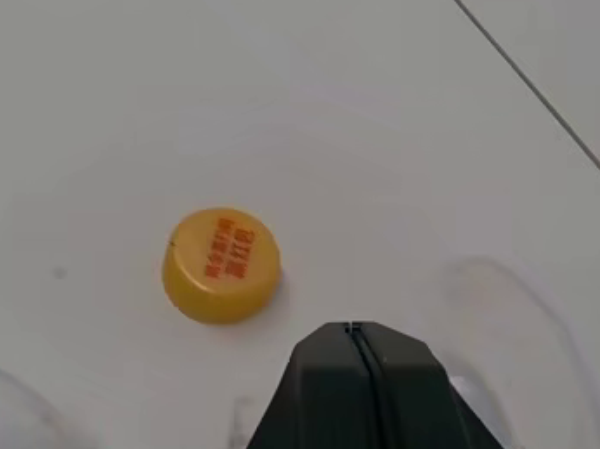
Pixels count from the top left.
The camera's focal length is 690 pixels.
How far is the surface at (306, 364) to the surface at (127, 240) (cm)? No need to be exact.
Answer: 12
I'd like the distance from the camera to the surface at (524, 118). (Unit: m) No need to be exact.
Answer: 0.26
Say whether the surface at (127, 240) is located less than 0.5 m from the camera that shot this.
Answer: Yes.
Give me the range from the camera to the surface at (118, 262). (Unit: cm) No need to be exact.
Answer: 18
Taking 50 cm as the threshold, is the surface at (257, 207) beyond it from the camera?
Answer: No.
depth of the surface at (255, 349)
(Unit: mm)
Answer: 175
